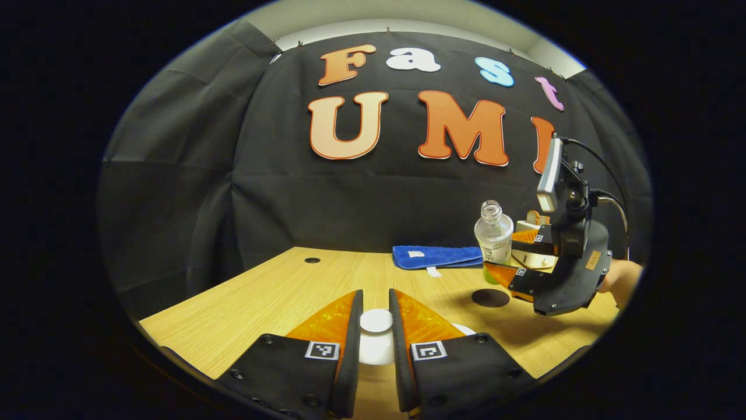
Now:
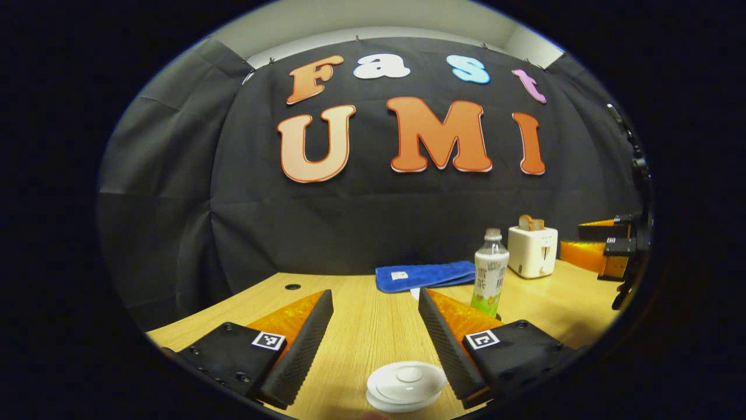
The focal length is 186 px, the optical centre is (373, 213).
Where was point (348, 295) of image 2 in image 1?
[368, 269]
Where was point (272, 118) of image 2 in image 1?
[302, 97]
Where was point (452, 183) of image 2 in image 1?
[471, 173]
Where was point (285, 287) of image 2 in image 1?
[305, 260]
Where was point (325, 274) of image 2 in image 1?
[343, 250]
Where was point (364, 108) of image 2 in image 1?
[395, 96]
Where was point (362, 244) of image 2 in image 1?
[383, 222]
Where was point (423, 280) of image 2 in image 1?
[438, 260]
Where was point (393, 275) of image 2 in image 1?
[410, 253]
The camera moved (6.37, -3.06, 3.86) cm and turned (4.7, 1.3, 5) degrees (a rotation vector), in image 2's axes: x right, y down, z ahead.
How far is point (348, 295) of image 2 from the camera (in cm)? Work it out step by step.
Same point in image 1: (368, 269)
Lens distortion: too large to triangulate
Depth by eye ≈ 49.6 cm
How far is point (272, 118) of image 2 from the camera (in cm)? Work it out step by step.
Same point in image 1: (302, 97)
Lens distortion: too large to triangulate
Depth by eye ≈ 57.8 cm
